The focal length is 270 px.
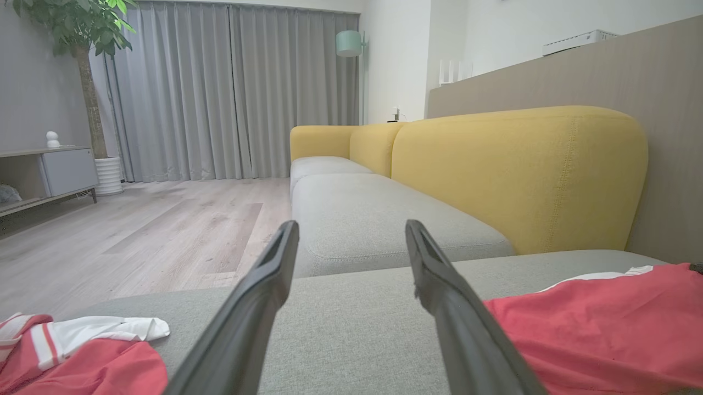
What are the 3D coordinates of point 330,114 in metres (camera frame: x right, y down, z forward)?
(-0.275, -1.277, 3.622)

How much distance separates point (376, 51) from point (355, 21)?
0.982m

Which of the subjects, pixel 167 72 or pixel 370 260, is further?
pixel 167 72

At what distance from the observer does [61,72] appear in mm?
2289

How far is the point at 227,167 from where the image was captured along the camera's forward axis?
3.462 meters

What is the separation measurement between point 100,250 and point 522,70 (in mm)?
2222

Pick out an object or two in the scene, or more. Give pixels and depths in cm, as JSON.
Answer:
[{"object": "yellow backrest", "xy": [522, 176], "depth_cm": 72.8}]

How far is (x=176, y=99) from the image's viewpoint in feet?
10.339

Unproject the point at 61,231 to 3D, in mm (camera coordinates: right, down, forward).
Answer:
(-1865, 145, 1640)

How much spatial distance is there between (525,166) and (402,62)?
6.064ft

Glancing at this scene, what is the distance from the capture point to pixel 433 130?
122.9cm

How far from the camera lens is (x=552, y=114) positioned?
2.246 ft

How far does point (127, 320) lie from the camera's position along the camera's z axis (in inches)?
11.79

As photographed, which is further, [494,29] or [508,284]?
[494,29]

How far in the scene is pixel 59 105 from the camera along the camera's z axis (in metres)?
2.262

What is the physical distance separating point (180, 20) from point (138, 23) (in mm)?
456

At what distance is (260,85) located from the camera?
332.7cm

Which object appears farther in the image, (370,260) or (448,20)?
(448,20)
